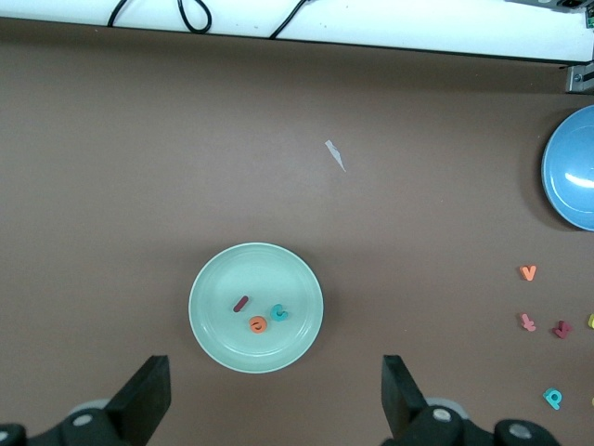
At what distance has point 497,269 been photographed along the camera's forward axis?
0.58 m

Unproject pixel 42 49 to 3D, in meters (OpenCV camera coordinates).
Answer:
(-0.372, -0.256, 0.516)

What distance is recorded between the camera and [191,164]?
21.17 inches

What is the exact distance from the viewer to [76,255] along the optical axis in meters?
0.54

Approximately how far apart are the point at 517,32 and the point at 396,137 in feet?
0.72

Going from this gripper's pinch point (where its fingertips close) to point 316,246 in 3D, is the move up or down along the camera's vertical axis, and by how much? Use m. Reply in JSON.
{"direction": "up", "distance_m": 0.032}

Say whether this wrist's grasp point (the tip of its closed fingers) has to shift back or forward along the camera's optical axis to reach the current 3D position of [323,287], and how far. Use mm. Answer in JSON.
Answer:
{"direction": "forward", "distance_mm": 397}

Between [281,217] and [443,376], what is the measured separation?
36.8cm

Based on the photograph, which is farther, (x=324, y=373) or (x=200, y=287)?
(x=324, y=373)

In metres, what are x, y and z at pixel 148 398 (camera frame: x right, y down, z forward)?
(-0.055, 0.062, 0.128)

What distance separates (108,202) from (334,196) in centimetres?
34.0

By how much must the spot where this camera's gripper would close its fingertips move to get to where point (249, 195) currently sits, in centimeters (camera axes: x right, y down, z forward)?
(-6.6, -11.0, 38.1)

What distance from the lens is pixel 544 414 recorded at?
1.959ft

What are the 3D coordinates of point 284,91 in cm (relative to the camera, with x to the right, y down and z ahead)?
(-2.3, -20.3, 54.0)

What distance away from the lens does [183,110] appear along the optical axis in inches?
20.95

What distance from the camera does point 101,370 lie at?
1.800ft

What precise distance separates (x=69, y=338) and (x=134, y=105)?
36.6 cm

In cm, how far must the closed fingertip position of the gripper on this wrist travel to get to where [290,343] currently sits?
40.4

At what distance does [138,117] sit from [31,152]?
16.5cm

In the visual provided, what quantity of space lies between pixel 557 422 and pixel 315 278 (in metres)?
0.48

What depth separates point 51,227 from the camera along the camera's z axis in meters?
0.53

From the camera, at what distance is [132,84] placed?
1.725ft

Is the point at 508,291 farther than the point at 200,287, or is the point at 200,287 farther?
the point at 508,291

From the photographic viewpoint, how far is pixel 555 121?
0.56 metres
